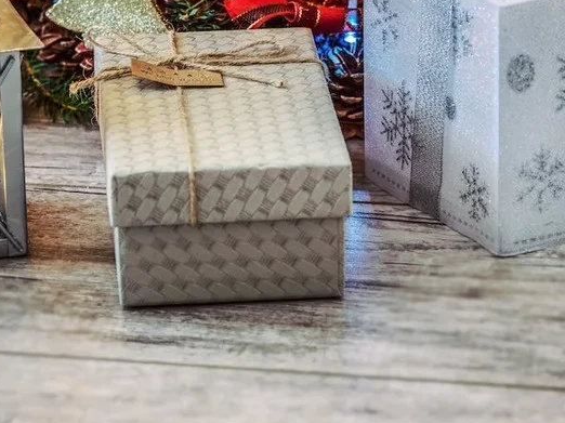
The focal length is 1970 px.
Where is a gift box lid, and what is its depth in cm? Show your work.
Position in the image: (222, 136)
Opposite edges: (101, 132), (345, 145)
Span in pixels = sqrt((345 - 101)**2 + (145 - 132)**2) = 244 px
True span ~ 9.0 cm
Distance = focal length * true span / span in pixels = 1970 * 9.0 / 244 = 72.7 cm
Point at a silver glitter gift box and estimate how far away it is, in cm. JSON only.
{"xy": [540, 68], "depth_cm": 74.0}
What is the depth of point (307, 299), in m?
0.738
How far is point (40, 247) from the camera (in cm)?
77.5
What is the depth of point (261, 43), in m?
0.801
